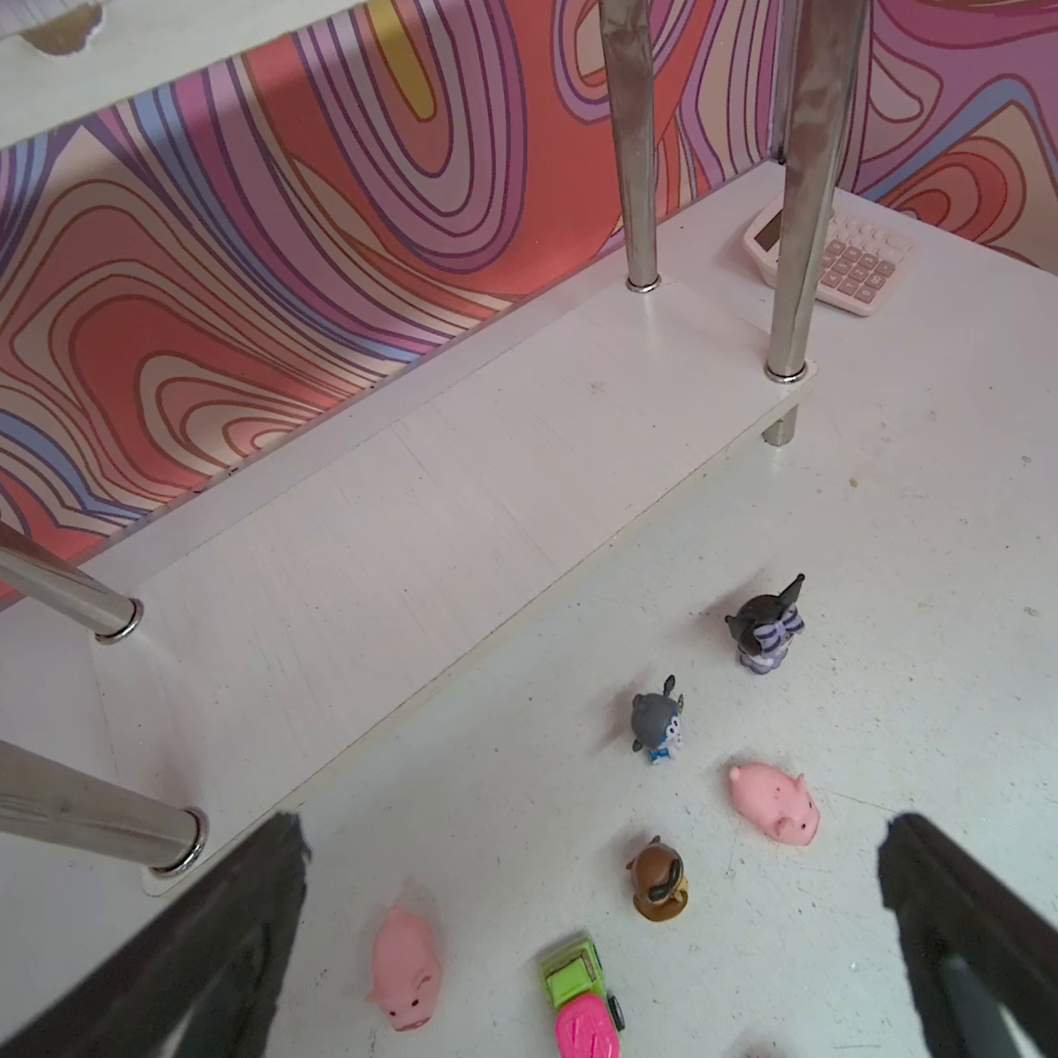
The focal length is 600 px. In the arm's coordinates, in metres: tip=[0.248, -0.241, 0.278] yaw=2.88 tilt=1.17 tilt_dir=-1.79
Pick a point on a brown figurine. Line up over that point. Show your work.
Brown figurine: pixel (662, 888)
Where the gripper would land: (651, 988)
Error right in the picture ≈ 0.009 m
Error up in the picture ≈ 0.032 m
Picture right, in the arm's axes = (cos(yaw), sin(yaw)) = (cos(2.88), sin(2.88)) = (-0.966, 0.259)
Picture up, in the arm's axes = (-sin(yaw), cos(yaw)) = (-0.259, -0.966)
Move = error right × picture right + error up × picture up = 0.009 × (-0.966, 0.259) + 0.032 × (-0.259, -0.966) = (-0.017, -0.029) m
New position = tip + move = (0.248, -0.241) + (-0.017, -0.029) = (0.231, -0.270) m
Length of the move = √((-0.017)² + (-0.029)²) = 0.034 m
Lined up to begin with (within 0.02 m)? 0.034 ≥ 0.02, so no
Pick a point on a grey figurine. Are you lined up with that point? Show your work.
Grey figurine: pixel (656, 710)
Where the gripper would land: (651, 988)
Error right in the picture ≈ 0.012 m
Error up in the picture ≈ 0.114 m
Picture right, in the arm's axes = (cos(yaw), sin(yaw)) = (cos(2.88), sin(2.88)) = (-0.966, 0.259)
Picture up, in the arm's axes = (-sin(yaw), cos(yaw)) = (-0.259, -0.966)
Move = error right × picture right + error up × picture up = 0.012 × (-0.966, 0.259) + 0.114 × (-0.259, -0.966) = (-0.041, -0.107) m
New position = tip + move = (0.248, -0.241) + (-0.041, -0.107) = (0.207, -0.348) m
Length of the move = √((-0.041)² + (-0.107)²) = 0.115 m
Lined up (within 0.02 m)? 0.115 ≥ 0.02, so no
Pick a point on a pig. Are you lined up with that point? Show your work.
Pig: pixel (775, 799)
Where the gripper would land: (651, 988)
Error right in the picture ≈ 0.072 m
Error up in the picture ≈ 0.072 m
Picture right, in the arm's axes = (cos(yaw), sin(yaw)) = (cos(2.88), sin(2.88)) = (-0.966, 0.259)
Picture up, in the arm's axes = (-sin(yaw), cos(yaw)) = (-0.259, -0.966)
Move = error right × picture right + error up × picture up = 0.072 × (-0.966, 0.259) + 0.072 × (-0.259, -0.966) = (-0.088, -0.051) m
New position = tip + move = (0.248, -0.241) + (-0.088, -0.051) = (0.160, -0.292) m
Length of the move = √((-0.088)² + (-0.051)²) = 0.102 m
Lined up (within 0.02 m)? 0.102 ≥ 0.02, so no
